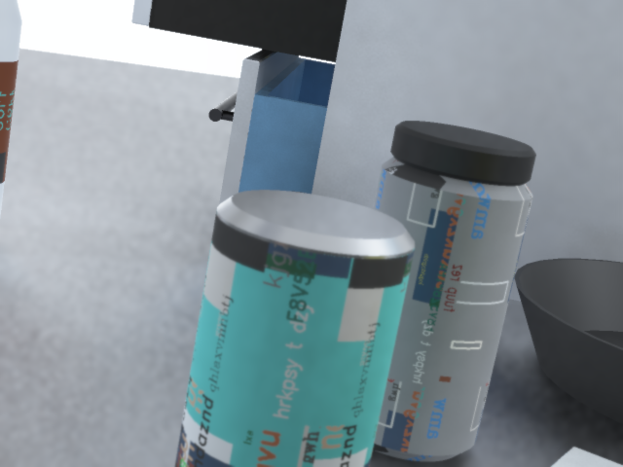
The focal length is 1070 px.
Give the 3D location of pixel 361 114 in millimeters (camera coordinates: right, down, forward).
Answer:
(34, -82, 737)

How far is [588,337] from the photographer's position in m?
0.547

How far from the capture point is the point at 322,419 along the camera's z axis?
336 millimetres

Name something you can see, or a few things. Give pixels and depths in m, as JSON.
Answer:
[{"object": "jar", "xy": [450, 279], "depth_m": 0.444}]

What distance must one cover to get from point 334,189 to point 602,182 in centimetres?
18.4

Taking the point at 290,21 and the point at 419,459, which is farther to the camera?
the point at 290,21

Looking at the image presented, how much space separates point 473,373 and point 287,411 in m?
0.150

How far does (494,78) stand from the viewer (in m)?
0.726

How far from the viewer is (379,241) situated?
330 mm

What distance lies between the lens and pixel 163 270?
2.219 ft

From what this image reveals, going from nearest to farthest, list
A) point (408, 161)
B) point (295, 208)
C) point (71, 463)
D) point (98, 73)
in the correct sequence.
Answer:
point (295, 208), point (71, 463), point (408, 161), point (98, 73)

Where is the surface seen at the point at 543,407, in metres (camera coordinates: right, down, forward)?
(0.122, 0.091, 0.563)

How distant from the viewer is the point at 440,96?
0.731 metres

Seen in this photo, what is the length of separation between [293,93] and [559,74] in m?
0.369

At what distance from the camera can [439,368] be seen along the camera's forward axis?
0.453 m

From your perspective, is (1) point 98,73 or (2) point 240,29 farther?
(1) point 98,73

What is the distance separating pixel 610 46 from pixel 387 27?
0.149m

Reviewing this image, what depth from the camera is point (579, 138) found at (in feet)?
2.398
